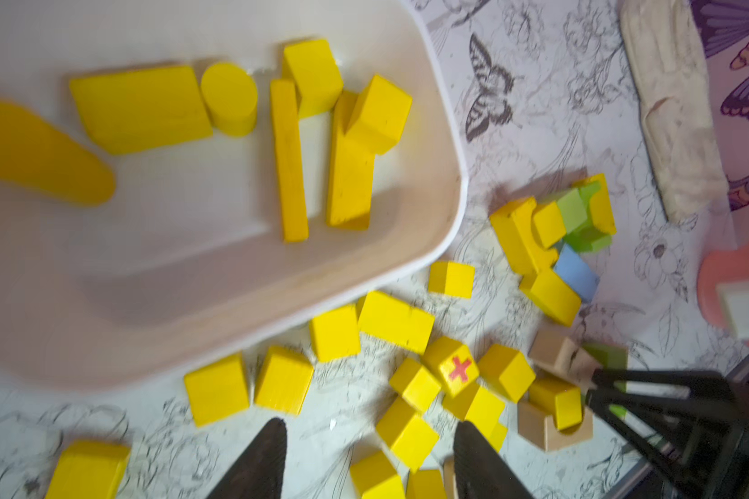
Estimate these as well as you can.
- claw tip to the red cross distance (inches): 6.0
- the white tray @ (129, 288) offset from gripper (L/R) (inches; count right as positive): -5.7
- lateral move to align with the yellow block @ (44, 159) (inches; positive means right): -5.3
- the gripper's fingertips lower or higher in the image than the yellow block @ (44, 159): lower
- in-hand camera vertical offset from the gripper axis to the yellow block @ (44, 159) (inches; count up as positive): 2.7
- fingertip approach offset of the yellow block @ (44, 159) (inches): 2.7
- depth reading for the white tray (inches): 7.1
